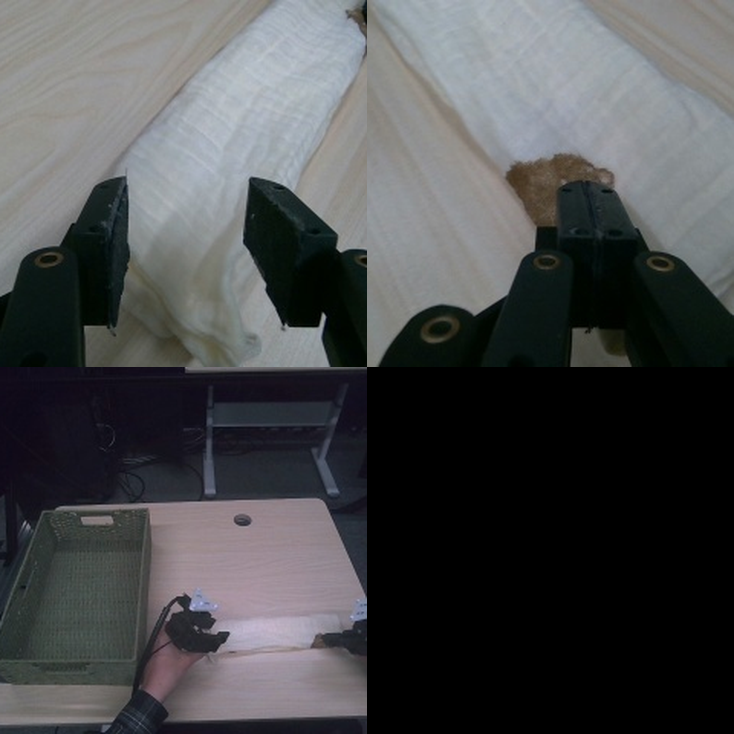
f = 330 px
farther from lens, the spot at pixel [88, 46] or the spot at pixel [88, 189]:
The spot at pixel [88, 46].
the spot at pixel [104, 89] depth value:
18 centimetres.
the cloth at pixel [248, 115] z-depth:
19 centimetres.
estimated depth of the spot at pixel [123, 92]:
18 centimetres.
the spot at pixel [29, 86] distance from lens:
17 centimetres.
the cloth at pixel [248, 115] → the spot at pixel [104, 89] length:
8 centimetres.
